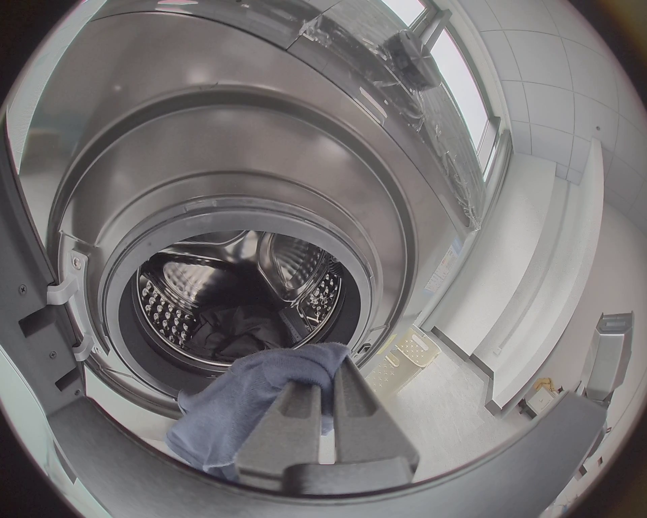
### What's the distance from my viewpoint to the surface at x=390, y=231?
It's 18.5 centimeters away.

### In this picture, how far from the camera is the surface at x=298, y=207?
Approximately 13.1 centimeters.

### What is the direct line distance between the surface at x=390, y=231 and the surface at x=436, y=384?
It's about 146.1 centimeters.

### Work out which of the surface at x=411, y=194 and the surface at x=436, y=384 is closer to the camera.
The surface at x=411, y=194, it seems.

